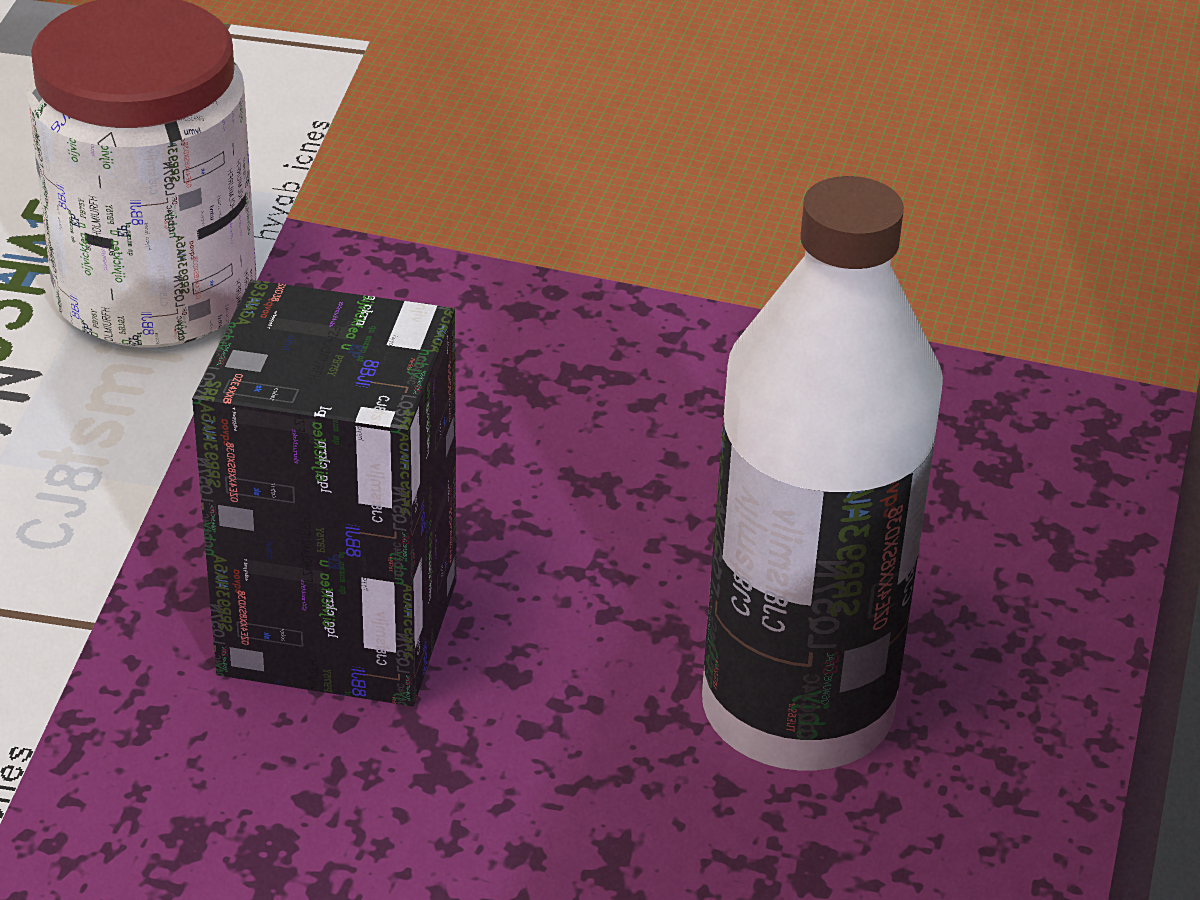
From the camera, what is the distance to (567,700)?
928 millimetres

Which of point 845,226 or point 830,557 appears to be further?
point 830,557

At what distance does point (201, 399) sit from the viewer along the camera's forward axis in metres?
0.851

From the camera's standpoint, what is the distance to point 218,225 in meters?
1.045

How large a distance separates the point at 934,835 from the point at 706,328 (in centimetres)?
28.2

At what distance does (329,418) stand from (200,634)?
139mm

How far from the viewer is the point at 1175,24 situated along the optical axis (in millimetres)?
2657

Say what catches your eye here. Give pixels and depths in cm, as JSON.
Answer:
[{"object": "bottle", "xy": [821, 494], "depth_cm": 82.6}, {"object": "box", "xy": [329, 489], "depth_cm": 86.5}]

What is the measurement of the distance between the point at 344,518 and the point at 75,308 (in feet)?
0.799

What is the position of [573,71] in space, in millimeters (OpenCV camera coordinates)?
(-25, -364, 2556)

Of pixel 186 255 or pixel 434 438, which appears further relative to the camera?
pixel 186 255

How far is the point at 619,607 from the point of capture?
0.965 metres

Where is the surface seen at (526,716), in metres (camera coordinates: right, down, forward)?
(-0.025, 0.092, 0.922)

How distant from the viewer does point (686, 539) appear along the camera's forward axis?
0.994 meters

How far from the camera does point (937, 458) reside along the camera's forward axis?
3.395ft

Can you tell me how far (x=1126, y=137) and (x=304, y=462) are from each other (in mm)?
1766

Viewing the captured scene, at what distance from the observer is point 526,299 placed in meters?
1.105

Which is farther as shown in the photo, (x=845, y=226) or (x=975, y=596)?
(x=975, y=596)
